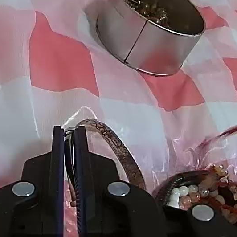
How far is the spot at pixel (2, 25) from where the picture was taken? about 6.0 inches
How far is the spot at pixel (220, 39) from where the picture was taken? about 12.3 inches
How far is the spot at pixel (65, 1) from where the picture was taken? about 8.4 inches
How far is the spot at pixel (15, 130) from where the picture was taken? about 5.4 inches
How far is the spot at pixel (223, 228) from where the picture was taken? about 2.7 inches
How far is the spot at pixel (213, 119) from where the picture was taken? about 9.3 inches
